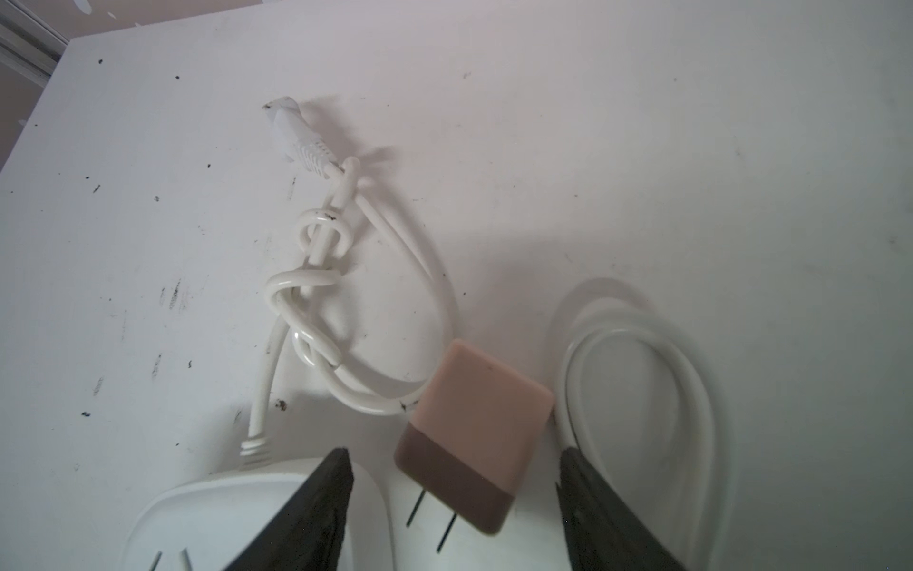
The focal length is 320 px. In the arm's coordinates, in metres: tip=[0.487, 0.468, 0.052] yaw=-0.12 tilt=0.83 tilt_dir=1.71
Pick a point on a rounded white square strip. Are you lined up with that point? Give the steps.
Rounded white square strip: at (248, 515)
Where the gripper would land if lowered vertically: (459, 457)
Gap right in the image ≈ -0.073 m
Gap up in the image ≈ -0.018 m
Image right, in the arm's axes = (cos(yaw), sin(yaw)) = (cos(-0.12), sin(-0.12)) = (0.993, -0.120)
Image up, in the arm's axes = (-sin(yaw), cos(yaw)) = (0.120, 0.993)
Move = gap right × image right + gap up × image up = -0.073 × (0.993, -0.120) + (-0.018) × (0.120, 0.993) = (-0.075, -0.009) m
New position = tip + move = (0.487, 0.468) + (-0.075, -0.009) = (0.412, 0.459) m
Distance to move = √((-0.075)² + (-0.009)²) = 0.076 m
Lined up (within 0.02 m)? 0.076 ≥ 0.02, so no
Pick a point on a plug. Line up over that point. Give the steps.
Plug: at (474, 434)
Where the gripper would land if lowered vertically: (459, 457)
Gap right in the image ≈ 0.005 m
Gap up in the image ≈ 0.007 m
Image right, in the arm's axes = (cos(yaw), sin(yaw)) = (cos(-0.12), sin(-0.12)) = (0.993, -0.120)
Image up, in the arm's axes = (-sin(yaw), cos(yaw)) = (0.120, 0.993)
Move = gap right × image right + gap up × image up = 0.005 × (0.993, -0.120) + 0.007 × (0.120, 0.993) = (0.006, 0.006) m
New position = tip + move = (0.487, 0.468) + (0.006, 0.006) = (0.493, 0.474) m
Distance to move = √(0.006² + 0.006²) = 0.008 m
Lined up to begin with (within 0.02 m)? 0.008 < 0.02, so yes
